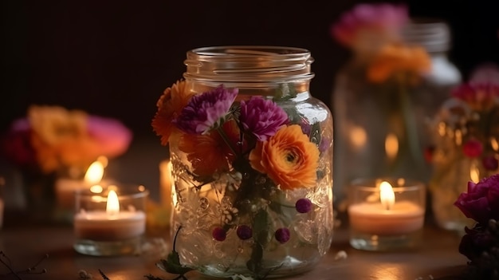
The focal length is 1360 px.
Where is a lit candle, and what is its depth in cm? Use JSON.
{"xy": [109, 221], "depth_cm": 89.2}
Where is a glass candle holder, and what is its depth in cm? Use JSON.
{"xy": [386, 214], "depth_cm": 89.3}
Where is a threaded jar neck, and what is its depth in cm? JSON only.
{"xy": [249, 66], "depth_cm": 82.4}
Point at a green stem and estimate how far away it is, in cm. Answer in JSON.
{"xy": [410, 124], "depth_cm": 105.6}
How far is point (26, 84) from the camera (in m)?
1.390
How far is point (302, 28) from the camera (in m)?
1.390
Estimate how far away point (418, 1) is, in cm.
130.7
